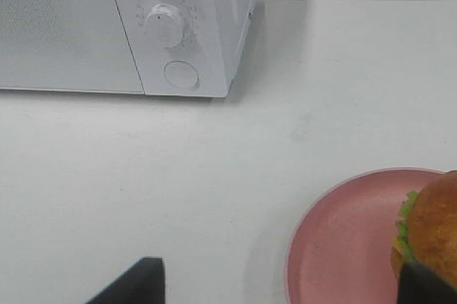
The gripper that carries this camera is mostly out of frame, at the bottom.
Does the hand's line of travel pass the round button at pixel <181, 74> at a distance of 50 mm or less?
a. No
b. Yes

a. No

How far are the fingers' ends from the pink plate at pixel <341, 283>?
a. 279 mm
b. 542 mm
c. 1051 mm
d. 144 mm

a. 279 mm

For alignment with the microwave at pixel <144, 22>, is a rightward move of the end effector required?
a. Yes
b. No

b. No

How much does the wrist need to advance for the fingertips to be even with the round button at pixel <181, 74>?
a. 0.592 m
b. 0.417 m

b. 0.417 m

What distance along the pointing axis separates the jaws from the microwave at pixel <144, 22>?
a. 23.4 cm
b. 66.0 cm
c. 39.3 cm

c. 39.3 cm

